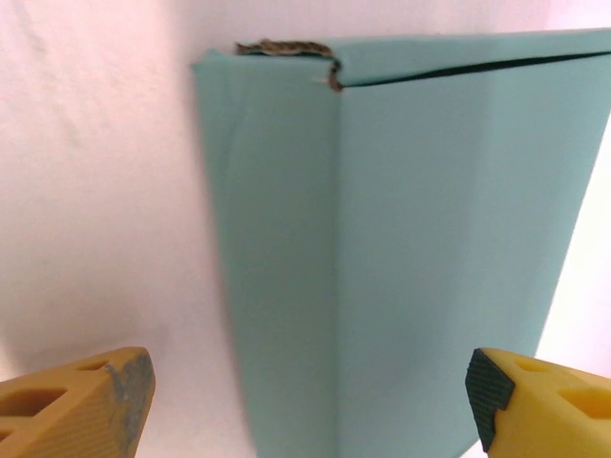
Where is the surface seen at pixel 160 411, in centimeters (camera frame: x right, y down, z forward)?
(-4.5, 5.7, 11.4)

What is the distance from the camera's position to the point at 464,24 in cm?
12.1

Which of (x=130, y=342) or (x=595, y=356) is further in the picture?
(x=595, y=356)

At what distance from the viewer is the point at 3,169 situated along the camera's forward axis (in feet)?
0.237

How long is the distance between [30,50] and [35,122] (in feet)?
0.043

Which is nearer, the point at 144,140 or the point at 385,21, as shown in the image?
the point at 144,140

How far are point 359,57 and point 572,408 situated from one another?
72mm

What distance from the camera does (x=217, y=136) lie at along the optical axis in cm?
8.5

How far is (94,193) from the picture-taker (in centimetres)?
8.2

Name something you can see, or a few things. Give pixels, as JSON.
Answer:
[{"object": "teal-green thin-card paper box", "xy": [430, 258]}]

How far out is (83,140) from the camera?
0.078 metres

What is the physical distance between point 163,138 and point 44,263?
0.038 m

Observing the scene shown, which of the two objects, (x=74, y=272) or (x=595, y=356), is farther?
(x=595, y=356)

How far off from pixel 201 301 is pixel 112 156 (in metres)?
0.047

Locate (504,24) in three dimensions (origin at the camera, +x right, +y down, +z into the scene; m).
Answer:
(0.070, -0.073, 0.131)

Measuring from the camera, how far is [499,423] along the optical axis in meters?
0.080

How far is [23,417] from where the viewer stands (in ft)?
0.201

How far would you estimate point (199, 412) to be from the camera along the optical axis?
12.3 cm
